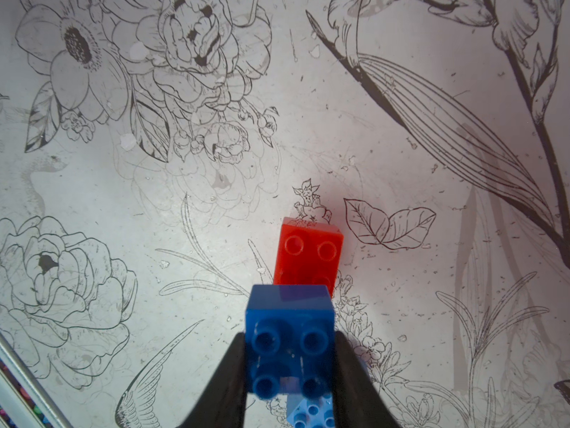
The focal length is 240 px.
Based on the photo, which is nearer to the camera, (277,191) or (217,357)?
(277,191)

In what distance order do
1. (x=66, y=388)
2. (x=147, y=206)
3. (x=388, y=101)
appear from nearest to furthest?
(x=388, y=101) → (x=147, y=206) → (x=66, y=388)

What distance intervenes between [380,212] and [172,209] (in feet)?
0.500

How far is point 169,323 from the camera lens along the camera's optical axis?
0.642 feet

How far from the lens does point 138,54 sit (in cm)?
16.3

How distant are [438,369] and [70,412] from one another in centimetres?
31.3

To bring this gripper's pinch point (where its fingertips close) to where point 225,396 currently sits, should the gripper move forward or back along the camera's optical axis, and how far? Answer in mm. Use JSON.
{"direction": "back", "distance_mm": 29}

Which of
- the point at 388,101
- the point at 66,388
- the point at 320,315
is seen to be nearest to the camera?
the point at 320,315

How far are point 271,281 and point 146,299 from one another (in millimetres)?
101

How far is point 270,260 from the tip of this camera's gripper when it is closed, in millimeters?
89

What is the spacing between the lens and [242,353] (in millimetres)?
82

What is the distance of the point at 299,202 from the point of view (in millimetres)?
174

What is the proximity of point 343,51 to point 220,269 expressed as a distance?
167 mm

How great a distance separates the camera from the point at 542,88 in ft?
0.504

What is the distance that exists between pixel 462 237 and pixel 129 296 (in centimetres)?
25.8

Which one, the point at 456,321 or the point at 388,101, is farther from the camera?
the point at 456,321

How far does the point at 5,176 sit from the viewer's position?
182mm

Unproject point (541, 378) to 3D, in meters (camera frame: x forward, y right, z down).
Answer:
(0.188, 0.203, 0.121)

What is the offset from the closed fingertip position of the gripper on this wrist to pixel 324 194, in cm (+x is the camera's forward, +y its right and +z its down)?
(7.6, 2.6, -6.2)

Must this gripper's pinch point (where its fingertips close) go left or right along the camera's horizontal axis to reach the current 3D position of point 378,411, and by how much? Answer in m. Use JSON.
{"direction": "right", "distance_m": 0.021}

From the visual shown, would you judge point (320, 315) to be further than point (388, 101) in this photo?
No

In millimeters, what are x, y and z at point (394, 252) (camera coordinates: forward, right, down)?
(177, 81, 26)

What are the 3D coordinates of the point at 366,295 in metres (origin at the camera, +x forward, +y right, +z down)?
(0.183, 0.062, 0.058)

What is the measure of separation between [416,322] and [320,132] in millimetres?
153

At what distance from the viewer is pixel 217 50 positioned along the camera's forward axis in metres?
0.160

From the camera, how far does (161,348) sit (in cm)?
20.0

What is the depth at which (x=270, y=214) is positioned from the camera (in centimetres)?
17.7
